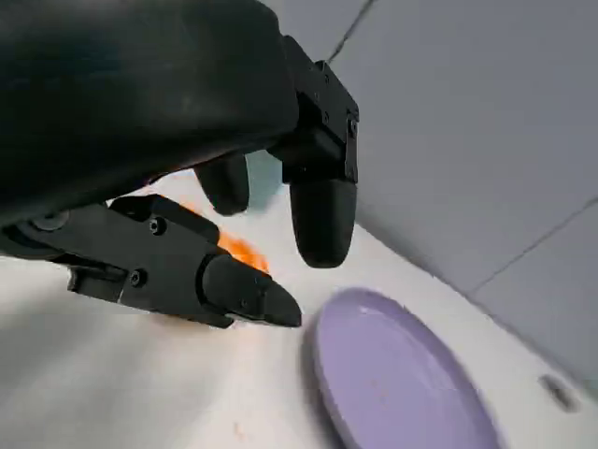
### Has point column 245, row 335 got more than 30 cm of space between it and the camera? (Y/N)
N

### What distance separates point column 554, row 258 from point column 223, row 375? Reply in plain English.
~45.0 cm

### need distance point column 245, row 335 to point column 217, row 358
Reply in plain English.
Estimated: 2.9 cm.

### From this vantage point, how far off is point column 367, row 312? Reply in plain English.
Looks like 32.8 cm.

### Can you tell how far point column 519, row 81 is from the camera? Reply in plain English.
Its depth is about 40.1 cm.

